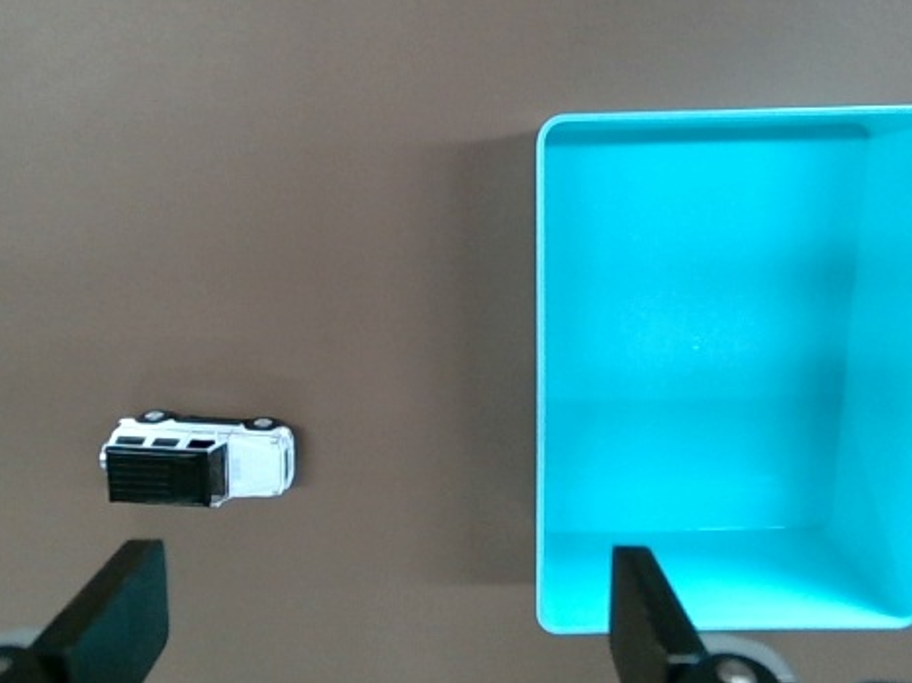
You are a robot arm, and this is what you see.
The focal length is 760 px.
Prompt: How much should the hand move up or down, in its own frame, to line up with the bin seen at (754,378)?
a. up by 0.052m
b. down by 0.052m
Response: b. down by 0.052m

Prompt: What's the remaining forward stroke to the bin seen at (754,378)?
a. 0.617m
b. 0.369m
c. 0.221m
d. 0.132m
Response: b. 0.369m

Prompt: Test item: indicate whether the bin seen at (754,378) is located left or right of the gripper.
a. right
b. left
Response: a. right

